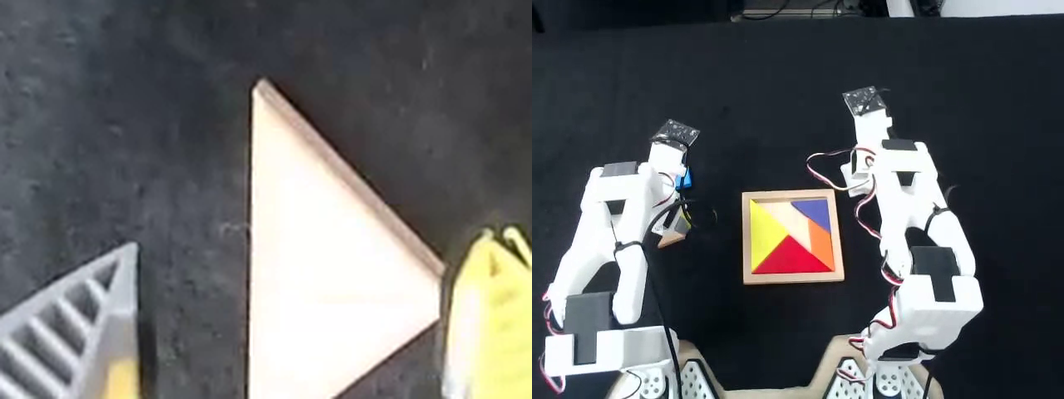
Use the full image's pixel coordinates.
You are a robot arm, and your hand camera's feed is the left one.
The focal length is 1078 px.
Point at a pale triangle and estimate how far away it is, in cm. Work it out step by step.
Location: (326, 284)
Endpoints: (250, 269), (443, 272)
Span in pixels = sqrt((443 - 250)^2 + (272 - 269)^2) = 193 px
Actual span: about 2.4 cm
Depth = focal length * actual span / span in pixels = 1078 * 2.4 / 193 = 13.4 cm
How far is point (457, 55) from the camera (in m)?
0.124
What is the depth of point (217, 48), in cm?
12.6
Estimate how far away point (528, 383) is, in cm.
10.2
